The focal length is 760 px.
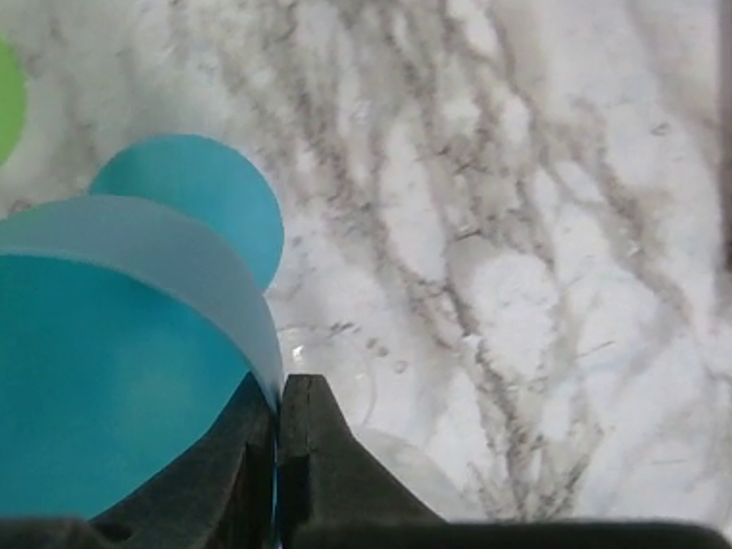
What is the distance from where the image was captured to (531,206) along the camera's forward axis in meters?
0.360

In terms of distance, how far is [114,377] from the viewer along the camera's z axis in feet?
0.585

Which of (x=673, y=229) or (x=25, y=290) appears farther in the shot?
(x=673, y=229)

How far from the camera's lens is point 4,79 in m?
0.293

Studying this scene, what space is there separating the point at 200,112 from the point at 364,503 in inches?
10.32

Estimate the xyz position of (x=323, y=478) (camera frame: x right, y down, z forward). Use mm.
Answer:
(-5, 25, 90)

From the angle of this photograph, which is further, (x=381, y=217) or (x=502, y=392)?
(x=502, y=392)

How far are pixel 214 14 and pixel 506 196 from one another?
0.153 metres

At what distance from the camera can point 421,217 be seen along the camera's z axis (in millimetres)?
349

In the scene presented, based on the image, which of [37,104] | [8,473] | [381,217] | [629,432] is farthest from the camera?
[629,432]

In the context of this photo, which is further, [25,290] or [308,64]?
[308,64]

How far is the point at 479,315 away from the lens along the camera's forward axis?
367mm

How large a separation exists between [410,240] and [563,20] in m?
0.119

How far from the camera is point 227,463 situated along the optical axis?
0.094 meters

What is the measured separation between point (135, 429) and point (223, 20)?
0.639 feet

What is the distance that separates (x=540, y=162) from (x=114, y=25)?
196mm

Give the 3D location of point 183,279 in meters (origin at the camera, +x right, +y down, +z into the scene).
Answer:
(-0.032, 0.001, 0.131)

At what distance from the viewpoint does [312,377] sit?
0.139 meters

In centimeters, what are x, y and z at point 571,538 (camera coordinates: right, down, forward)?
(0.9, 1.2, 3.5)

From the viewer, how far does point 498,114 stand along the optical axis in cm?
34.6

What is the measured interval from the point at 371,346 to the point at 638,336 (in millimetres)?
139

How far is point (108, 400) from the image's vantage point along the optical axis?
0.177 meters

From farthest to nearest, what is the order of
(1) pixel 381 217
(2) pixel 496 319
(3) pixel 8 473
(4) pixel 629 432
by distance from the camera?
(4) pixel 629 432
(2) pixel 496 319
(1) pixel 381 217
(3) pixel 8 473
